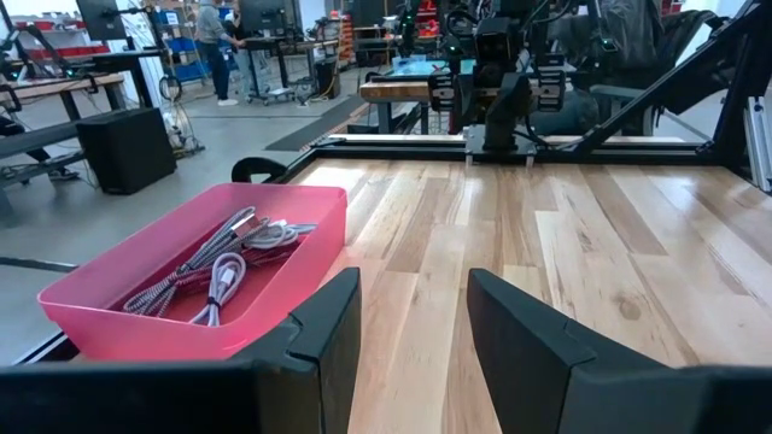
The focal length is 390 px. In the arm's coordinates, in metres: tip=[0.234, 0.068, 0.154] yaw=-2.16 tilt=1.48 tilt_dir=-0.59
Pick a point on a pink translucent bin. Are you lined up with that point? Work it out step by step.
Pink translucent bin: pixel (113, 335)
Spot straight below the gripper: below the image
Gap right in the image ≈ -0.230 m
Gap up in the image ≈ 0.139 m
Image right, in the arm's axes = (cos(yaw), sin(yaw)) = (cos(-2.16), sin(-2.16)) = (-0.556, -0.831)
Image up, in the arm's axes = (-sin(yaw), cos(yaw)) = (0.831, -0.556)
Move = gap right · image right + gap up · image up = -0.230 · (-0.556, -0.831) + 0.139 · (0.831, -0.556) = (0.243, 0.114) m
Goal = tip + move = (0.234, 0.068) + (0.243, 0.114) = (0.477, 0.182) m
Length of the move = √(0.243² + 0.114²) = 0.268 m
Lined up (within 0.02 m)? 0.268 ≥ 0.02, so no
